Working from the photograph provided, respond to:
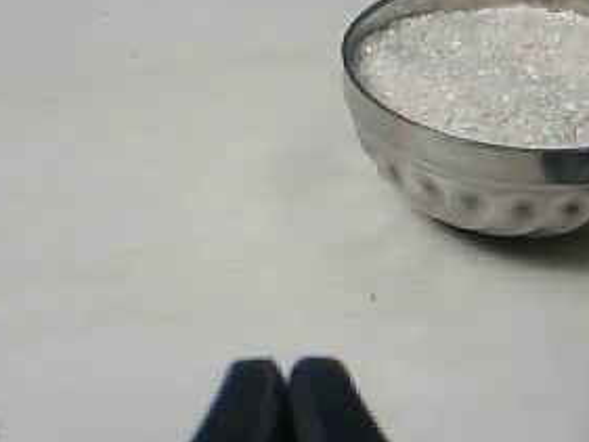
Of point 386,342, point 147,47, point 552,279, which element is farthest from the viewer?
point 147,47

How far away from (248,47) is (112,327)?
0.689 ft

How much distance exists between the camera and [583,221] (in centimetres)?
36.9

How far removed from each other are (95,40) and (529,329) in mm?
288

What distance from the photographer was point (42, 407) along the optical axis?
343mm

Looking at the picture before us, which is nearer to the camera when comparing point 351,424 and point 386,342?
point 351,424

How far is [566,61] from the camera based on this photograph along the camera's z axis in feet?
1.367

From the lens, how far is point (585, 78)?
1.328 ft

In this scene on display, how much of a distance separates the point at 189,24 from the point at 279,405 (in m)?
0.471

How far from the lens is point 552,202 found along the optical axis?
356 mm

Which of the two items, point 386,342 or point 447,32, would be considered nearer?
point 386,342

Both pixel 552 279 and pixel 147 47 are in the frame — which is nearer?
pixel 552 279

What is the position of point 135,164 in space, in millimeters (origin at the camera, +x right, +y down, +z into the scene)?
(-70, -25, 451)

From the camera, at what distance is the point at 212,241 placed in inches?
16.06

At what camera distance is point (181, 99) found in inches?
19.38

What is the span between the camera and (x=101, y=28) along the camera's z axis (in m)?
0.551

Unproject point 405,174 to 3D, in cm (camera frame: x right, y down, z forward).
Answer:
(4.0, -1.7, 37.4)

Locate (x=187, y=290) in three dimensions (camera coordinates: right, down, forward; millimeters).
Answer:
(-40, 26, 386)

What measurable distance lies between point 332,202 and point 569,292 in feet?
0.333

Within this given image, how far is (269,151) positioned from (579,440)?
189 mm

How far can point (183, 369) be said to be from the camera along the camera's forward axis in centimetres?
35.5

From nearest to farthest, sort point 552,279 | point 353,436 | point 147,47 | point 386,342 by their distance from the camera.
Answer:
point 353,436 → point 386,342 → point 552,279 → point 147,47

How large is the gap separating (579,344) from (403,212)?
0.303ft
